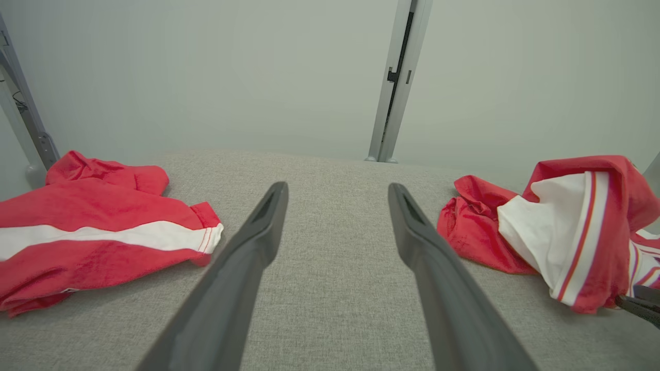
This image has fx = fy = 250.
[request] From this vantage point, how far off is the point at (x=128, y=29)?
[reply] 59.5 cm
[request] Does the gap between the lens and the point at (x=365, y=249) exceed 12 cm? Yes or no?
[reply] yes
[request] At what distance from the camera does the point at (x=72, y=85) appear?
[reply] 65.6 cm
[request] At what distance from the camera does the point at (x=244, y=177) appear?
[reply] 36.3 cm
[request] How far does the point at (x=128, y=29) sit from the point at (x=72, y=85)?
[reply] 24.6 cm
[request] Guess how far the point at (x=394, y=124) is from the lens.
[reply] 73.7 cm
